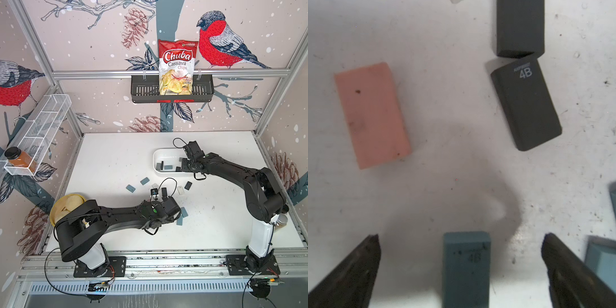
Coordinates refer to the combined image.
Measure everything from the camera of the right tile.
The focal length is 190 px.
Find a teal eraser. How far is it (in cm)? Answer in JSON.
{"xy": [465, 269], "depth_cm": 9.6}
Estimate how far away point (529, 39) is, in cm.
10.0
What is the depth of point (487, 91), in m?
0.106
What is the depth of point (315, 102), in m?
0.094
